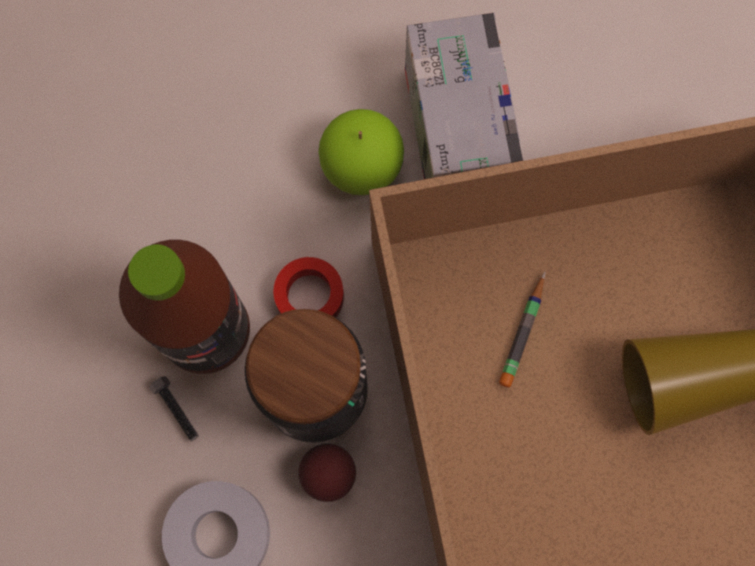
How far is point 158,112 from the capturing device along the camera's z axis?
81.7 centimetres

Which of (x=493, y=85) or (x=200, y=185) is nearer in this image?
(x=493, y=85)

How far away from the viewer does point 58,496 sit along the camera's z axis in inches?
29.52

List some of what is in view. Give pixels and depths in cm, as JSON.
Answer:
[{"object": "bolt", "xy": [174, 406], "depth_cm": 75.5}]

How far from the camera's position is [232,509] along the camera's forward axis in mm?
728

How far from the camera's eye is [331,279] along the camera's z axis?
2.513 feet

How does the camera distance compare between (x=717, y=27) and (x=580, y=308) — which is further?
(x=717, y=27)

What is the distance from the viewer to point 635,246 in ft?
2.582

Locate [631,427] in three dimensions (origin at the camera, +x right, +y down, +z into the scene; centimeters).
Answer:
(18.0, 10.2, 75.6)

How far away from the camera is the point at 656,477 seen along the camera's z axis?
0.748 m

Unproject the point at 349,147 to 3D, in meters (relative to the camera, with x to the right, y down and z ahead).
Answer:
(-0.020, -0.095, 0.750)

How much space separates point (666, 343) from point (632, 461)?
0.093m

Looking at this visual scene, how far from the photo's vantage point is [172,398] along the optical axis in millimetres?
758

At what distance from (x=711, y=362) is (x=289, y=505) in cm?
30.4

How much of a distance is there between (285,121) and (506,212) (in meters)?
0.185

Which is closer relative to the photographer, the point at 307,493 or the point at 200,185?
the point at 307,493

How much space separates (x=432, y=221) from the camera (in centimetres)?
75.1

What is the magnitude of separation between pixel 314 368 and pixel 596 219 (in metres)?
0.263
